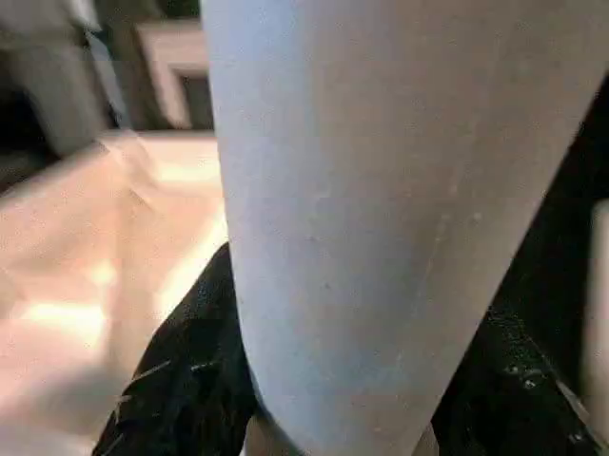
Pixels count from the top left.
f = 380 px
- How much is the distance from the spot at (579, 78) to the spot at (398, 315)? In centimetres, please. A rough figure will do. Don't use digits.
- four centimetres
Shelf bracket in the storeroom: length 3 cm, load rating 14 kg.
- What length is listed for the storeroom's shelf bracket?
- 3 cm
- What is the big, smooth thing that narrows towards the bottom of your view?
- It's a pale, greyish tapered object with a rounded lower end, but I can't tell exactly what it is.
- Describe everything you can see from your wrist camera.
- A pale grey, tapered object fills the middle of the view, very close to the camera, with dark, scuffed shapes on either side of its lower end. On the left is a blurry, cream-coloured surface that catches the light. The background is dim and out of focus.
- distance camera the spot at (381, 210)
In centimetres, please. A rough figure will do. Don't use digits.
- four centimetres
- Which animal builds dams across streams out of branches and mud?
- The beaver
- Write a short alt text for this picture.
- Close-up of a pale tapered object between dark gripper-like shapes, with a blurred cream surface to the left.
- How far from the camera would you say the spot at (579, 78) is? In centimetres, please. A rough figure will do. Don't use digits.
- four centimetres
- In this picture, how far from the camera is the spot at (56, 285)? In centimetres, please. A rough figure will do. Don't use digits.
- thirty centimetres
